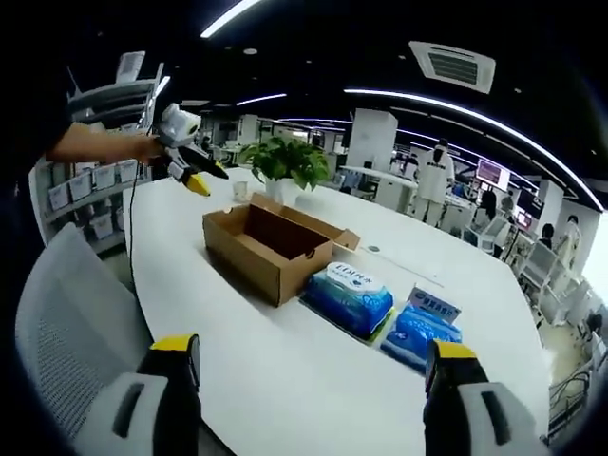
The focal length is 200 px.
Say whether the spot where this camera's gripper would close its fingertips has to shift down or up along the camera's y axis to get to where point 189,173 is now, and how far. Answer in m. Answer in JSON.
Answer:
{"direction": "up", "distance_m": 0.184}

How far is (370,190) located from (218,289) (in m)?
4.67

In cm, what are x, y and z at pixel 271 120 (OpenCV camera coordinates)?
(-134.9, -408.3, 548.8)

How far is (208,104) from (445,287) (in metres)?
7.19

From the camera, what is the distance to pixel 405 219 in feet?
3.18

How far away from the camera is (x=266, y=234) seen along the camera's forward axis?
0.53 meters

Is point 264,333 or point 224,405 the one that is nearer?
point 224,405

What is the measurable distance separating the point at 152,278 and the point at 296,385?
368 mm

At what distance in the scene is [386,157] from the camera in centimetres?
494.0

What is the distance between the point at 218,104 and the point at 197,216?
6525 mm

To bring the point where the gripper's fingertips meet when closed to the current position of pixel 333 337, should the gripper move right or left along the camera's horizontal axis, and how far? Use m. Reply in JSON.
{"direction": "right", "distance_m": 0.023}

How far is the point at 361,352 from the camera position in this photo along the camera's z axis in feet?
0.92

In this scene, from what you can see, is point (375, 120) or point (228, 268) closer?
point (228, 268)

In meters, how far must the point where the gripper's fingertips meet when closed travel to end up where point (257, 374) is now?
0.18

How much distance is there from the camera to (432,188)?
2299 mm

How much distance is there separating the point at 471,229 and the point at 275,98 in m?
5.61

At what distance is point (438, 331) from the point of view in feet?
0.83

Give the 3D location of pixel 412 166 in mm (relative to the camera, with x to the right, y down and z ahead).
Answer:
(2784, -2205, 4781)

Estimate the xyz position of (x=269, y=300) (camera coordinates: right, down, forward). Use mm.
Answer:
(-80, 101, 354)

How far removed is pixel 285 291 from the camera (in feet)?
1.11

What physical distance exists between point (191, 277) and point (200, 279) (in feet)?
0.08

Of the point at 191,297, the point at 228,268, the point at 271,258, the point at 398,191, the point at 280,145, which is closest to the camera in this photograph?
the point at 191,297

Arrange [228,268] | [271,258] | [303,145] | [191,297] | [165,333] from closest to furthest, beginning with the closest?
[165,333] → [191,297] → [228,268] → [271,258] → [303,145]

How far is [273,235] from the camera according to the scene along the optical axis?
1.689 feet

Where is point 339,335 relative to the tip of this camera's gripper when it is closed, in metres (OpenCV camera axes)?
(0.033, 0.094, 0.180)

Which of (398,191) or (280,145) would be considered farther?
(398,191)

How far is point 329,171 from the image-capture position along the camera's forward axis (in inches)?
31.07
